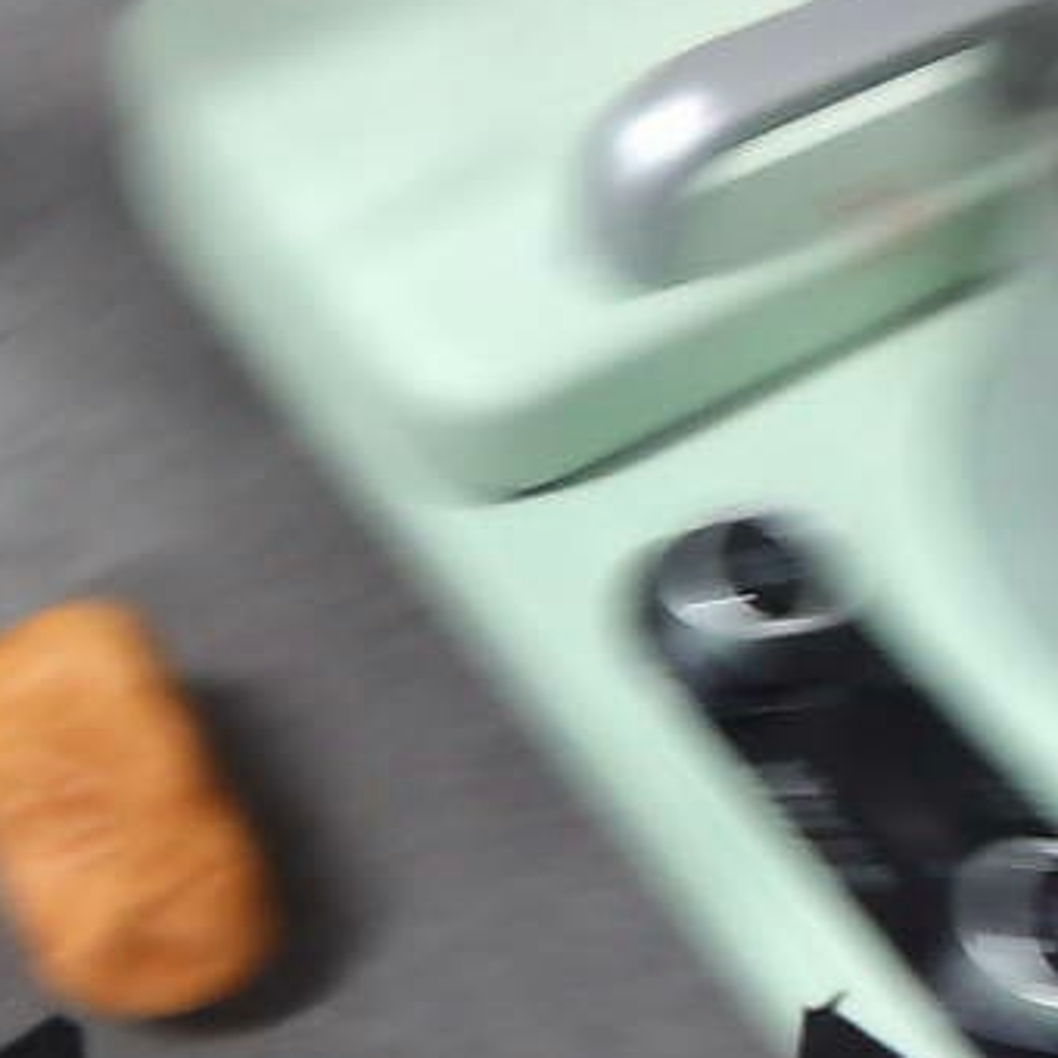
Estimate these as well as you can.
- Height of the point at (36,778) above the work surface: 40 mm
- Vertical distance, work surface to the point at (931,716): 57 mm
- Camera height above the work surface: 300 mm
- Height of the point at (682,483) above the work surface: 56 mm
